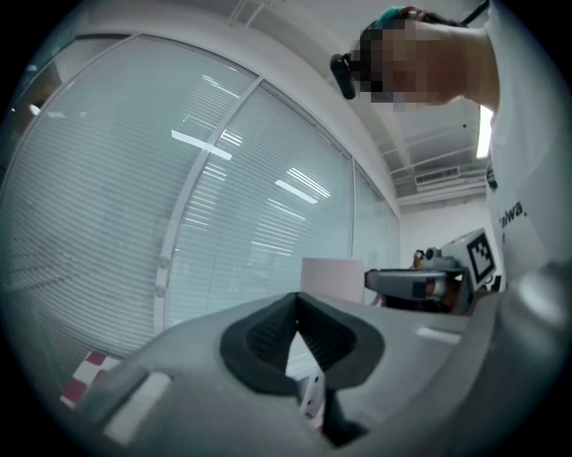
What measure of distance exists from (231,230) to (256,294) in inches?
12.24

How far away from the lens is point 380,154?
2303 mm

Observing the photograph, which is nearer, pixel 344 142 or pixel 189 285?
pixel 189 285

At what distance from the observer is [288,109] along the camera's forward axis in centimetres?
86.4

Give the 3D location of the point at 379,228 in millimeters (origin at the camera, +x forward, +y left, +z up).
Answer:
(1680, -1277, -17)

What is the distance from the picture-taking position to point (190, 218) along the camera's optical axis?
448mm

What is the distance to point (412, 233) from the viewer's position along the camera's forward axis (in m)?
2.53

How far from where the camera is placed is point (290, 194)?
0.77 meters

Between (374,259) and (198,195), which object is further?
(374,259)

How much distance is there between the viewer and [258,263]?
1.977 feet

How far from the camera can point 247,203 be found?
1.977 feet

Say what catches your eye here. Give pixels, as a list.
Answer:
- cup (336, 278)

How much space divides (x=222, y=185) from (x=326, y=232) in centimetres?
71.4

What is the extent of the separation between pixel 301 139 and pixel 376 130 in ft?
7.67

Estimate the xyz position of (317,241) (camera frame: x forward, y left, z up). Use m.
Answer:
(0.864, -0.193, -0.090)

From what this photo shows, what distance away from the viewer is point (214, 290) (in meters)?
0.47

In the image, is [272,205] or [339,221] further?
[339,221]

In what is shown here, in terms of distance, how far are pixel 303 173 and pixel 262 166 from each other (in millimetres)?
304
